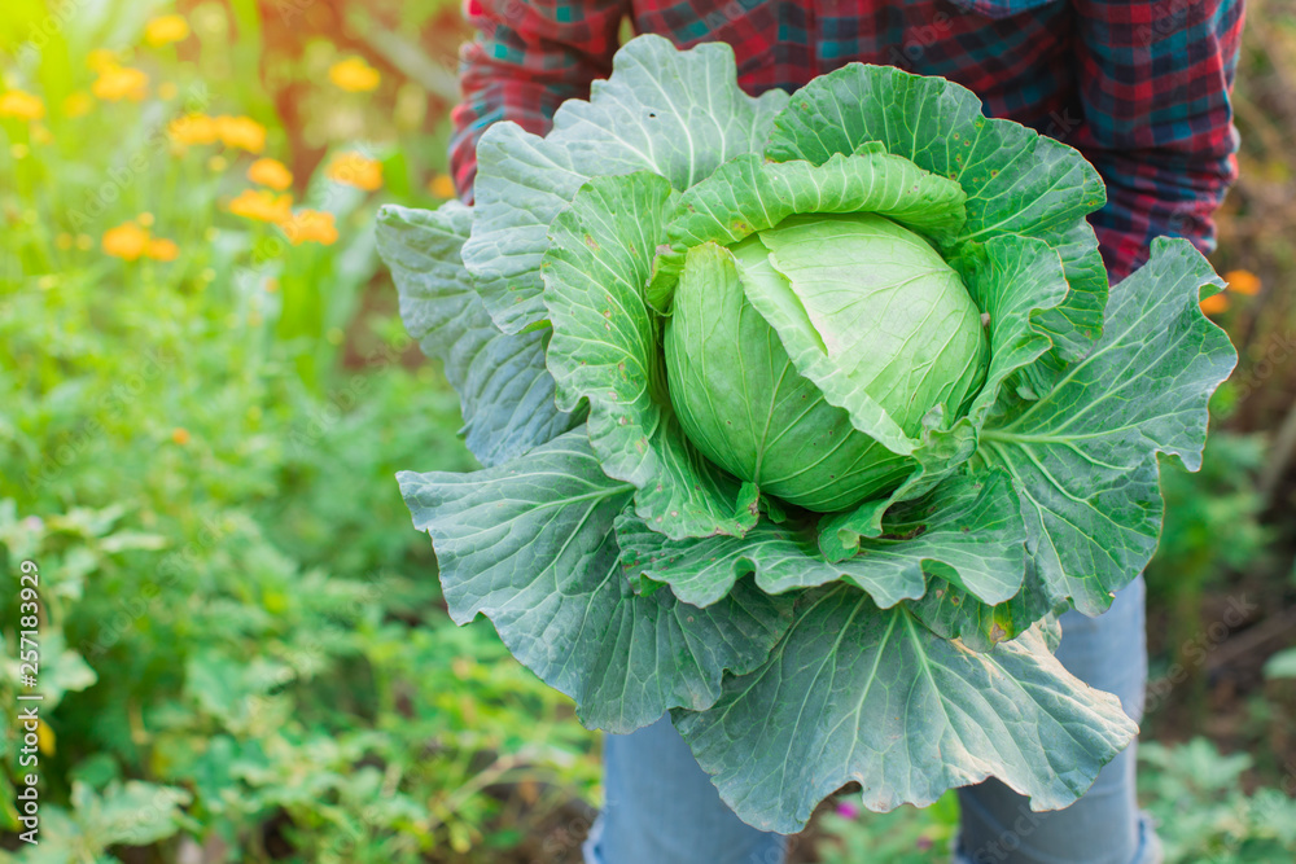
Operator: Looking at the picture, what's the actual width of the cabbage located at (800, 425) in centimeters?
Robot: Looks like 48.1cm.
Operator: From the camera, how far is the outer green leaf located at (896, 719) in centimeters?
Robot: Roughly 69.0cm from the viewpoint.
